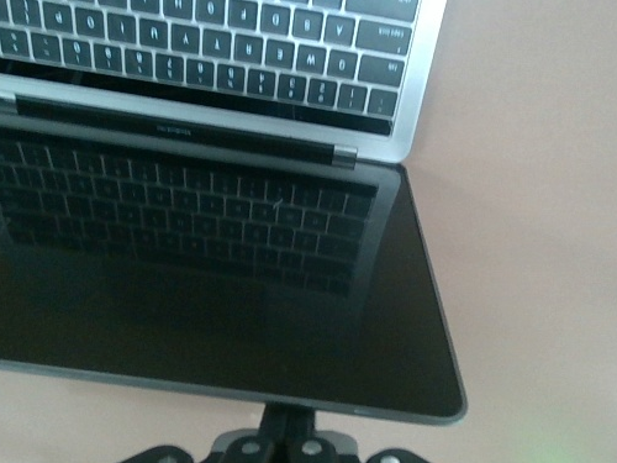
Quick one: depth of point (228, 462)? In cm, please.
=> Approximately 11 centimetres
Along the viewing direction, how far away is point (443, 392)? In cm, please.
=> Approximately 15 centimetres
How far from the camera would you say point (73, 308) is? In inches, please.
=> Approximately 7 inches
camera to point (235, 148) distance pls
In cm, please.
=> Approximately 30 centimetres
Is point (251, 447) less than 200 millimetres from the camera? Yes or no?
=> Yes
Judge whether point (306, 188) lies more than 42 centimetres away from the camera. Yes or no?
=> No
